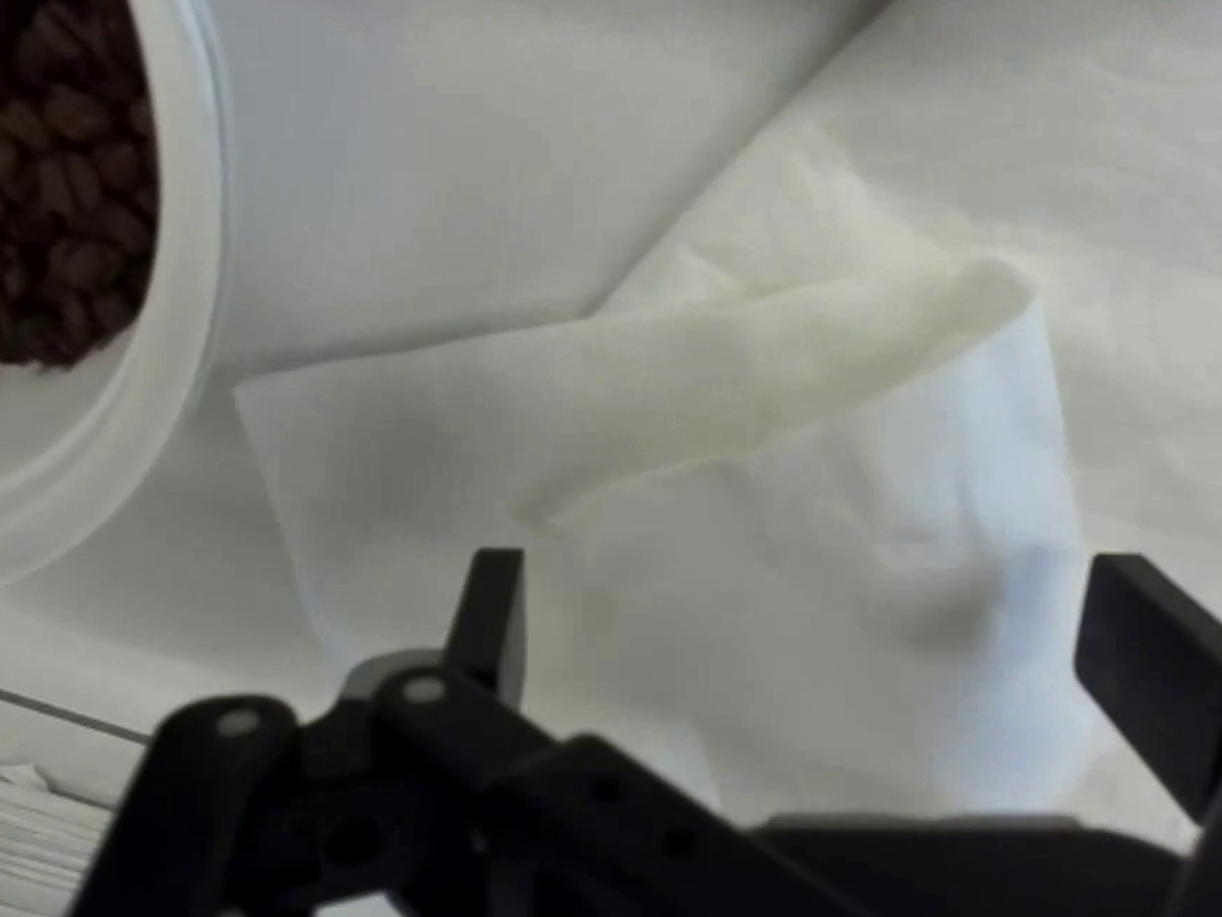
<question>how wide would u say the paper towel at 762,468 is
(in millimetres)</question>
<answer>That'd be about 82 mm.</answer>
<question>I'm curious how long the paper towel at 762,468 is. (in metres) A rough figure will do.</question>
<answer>It measures roughly 0.14 m.</answer>
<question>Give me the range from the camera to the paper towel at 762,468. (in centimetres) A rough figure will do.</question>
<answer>The camera is 16 cm from the paper towel at 762,468.</answer>
